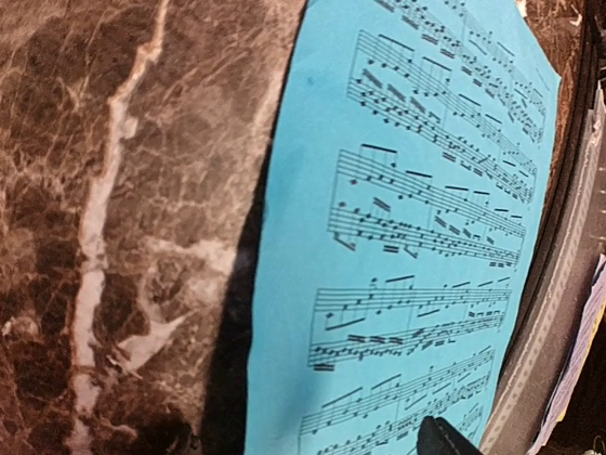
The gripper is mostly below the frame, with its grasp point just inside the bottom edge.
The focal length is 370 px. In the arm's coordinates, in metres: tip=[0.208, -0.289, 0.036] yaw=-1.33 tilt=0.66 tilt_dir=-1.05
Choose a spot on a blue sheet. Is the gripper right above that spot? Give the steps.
Blue sheet: at (410, 164)
Going straight down, the gripper lands at: (286, 417)
Offset right in the picture ≈ 0.059 m
Offset up in the picture ≈ 0.071 m
Picture right, in the arm's axes = (cos(yaw), sin(yaw)) = (cos(-1.33), sin(-1.33)) = (0.238, -0.971)
Picture up, in the arm's axes = (-sin(yaw), cos(yaw)) = (0.971, 0.238)
Move = offset right × picture right + offset up × picture up = 0.059 × (0.238, -0.971) + 0.071 × (0.971, 0.238) = (0.083, -0.040) m
Target = tip + move = (0.208, -0.289) + (0.083, -0.040) = (0.291, -0.329) m
Length of the move = √(0.083² + (-0.040)²) = 0.092 m
Lined up (within 0.02 m)? 0.092 ≥ 0.02, so no
